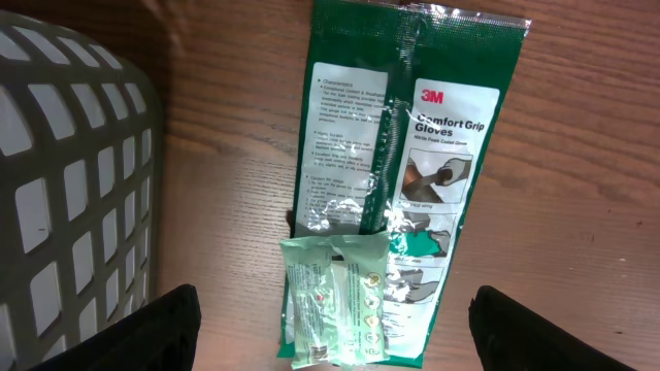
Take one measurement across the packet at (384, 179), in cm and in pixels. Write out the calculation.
True size ≈ 13.4 cm
Edges: (298, 165), (471, 194)
Size in pixels = sqrt((471 - 298)^2 + (194 - 165)^2) = 175 px
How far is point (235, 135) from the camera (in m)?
0.248
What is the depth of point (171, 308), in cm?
8.4
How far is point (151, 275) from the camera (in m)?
0.258
